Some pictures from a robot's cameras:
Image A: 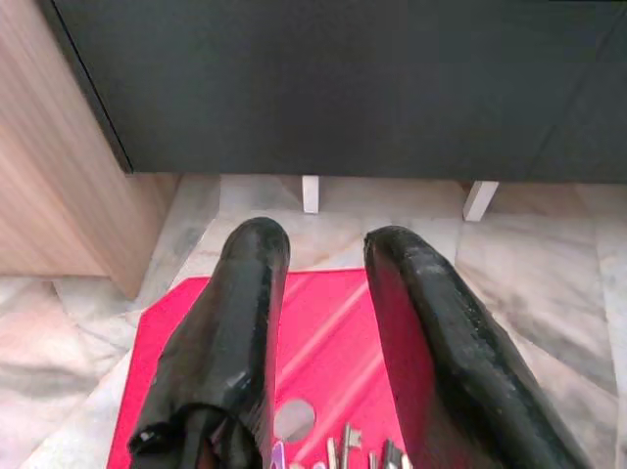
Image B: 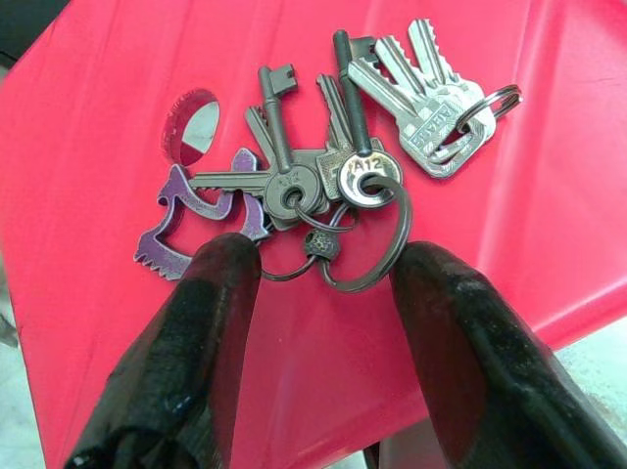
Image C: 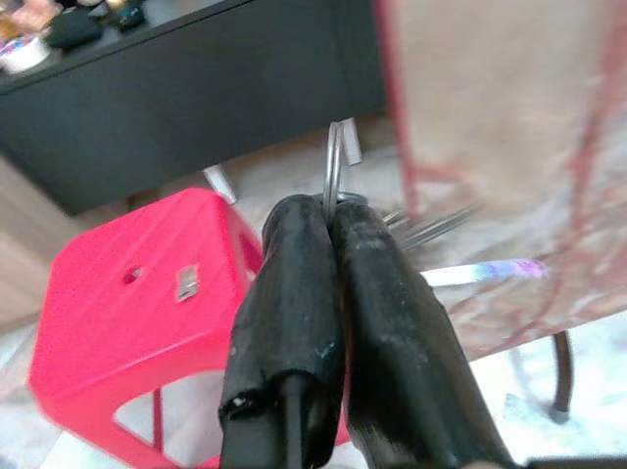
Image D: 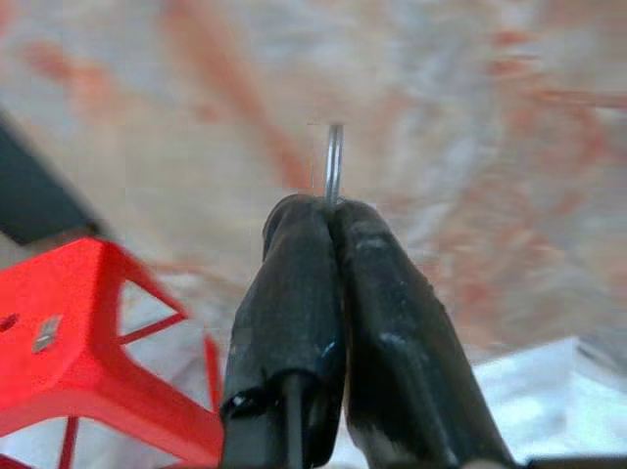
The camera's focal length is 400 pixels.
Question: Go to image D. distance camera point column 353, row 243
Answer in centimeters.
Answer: ~7.0cm

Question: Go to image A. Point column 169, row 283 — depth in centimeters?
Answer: ~89.6cm

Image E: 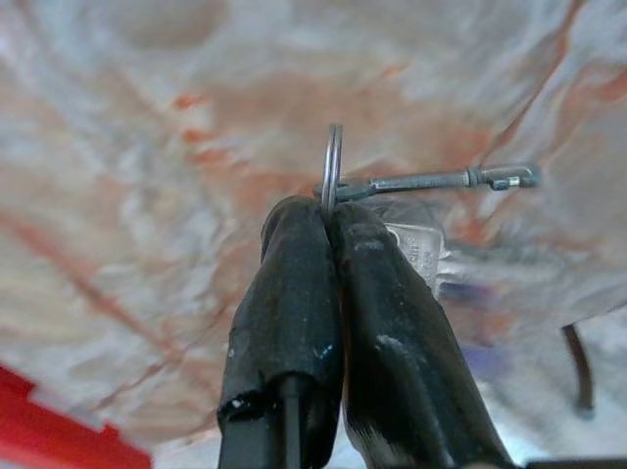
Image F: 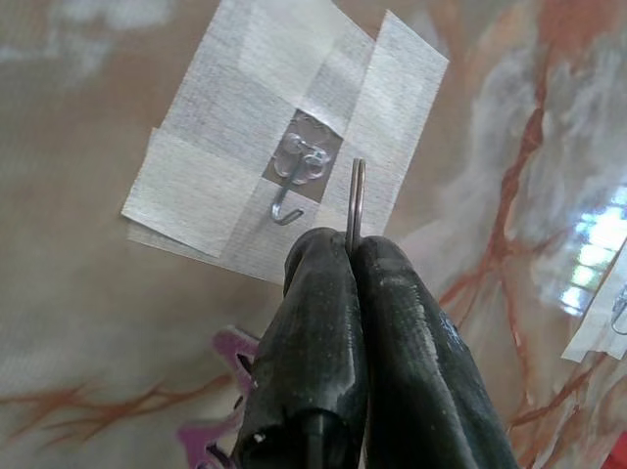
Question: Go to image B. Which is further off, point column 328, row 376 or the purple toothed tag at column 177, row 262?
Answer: The purple toothed tag at column 177, row 262

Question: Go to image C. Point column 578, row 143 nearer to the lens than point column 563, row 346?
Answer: Yes

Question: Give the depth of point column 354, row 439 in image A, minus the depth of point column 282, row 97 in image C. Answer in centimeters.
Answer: -62.2cm

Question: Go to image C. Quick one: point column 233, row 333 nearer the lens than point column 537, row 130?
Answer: Yes

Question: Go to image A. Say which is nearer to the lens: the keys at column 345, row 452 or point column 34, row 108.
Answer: The keys at column 345, row 452

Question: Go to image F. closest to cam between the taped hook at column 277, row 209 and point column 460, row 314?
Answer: The taped hook at column 277, row 209

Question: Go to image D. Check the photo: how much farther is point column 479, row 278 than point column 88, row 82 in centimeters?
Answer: ~15.9cm

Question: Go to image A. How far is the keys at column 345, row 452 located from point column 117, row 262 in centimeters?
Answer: ~66.2cm

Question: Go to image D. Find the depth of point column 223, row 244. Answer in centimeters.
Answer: ~30.7cm

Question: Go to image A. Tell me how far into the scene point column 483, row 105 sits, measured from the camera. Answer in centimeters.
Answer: ~64.6cm

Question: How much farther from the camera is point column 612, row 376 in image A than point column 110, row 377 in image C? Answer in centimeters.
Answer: 36.0cm

